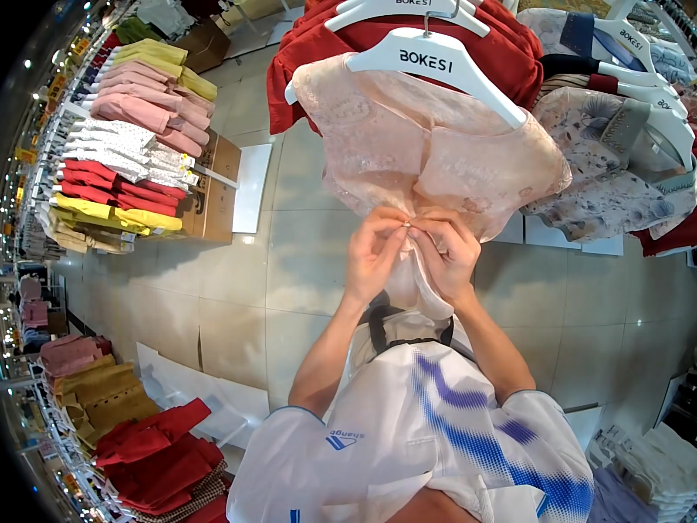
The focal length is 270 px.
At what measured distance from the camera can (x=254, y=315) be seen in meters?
1.64

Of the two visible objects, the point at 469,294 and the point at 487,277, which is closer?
the point at 469,294

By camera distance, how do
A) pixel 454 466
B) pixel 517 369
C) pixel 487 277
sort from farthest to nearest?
pixel 487 277, pixel 517 369, pixel 454 466

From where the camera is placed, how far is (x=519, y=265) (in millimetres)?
1312

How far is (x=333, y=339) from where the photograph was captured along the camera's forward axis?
1.213 feet

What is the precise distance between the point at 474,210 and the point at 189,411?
52.05 inches

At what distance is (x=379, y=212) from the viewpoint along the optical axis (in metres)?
0.33

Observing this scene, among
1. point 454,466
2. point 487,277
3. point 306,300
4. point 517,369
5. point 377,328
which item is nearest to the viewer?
point 454,466

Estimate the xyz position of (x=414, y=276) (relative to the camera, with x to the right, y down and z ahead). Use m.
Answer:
(0.090, 0.020, 0.360)

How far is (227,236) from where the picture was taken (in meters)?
1.62

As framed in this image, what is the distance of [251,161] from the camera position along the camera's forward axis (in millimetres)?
1696

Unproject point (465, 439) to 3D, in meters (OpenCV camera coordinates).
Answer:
(0.116, 0.187, 0.214)

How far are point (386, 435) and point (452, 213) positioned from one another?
26.7 cm

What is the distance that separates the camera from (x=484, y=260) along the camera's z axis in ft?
4.50

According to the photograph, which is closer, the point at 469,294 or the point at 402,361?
the point at 469,294

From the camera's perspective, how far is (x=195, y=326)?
1754mm

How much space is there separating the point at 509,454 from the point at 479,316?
0.663 feet

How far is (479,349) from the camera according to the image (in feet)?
1.17

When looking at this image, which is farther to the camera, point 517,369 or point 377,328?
point 377,328

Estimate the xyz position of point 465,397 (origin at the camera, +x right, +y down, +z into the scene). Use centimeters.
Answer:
(15.0, 18.1, 29.6)

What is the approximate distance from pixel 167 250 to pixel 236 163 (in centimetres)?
92.7

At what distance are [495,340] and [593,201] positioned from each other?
1.520 feet

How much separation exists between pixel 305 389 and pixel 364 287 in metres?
0.20
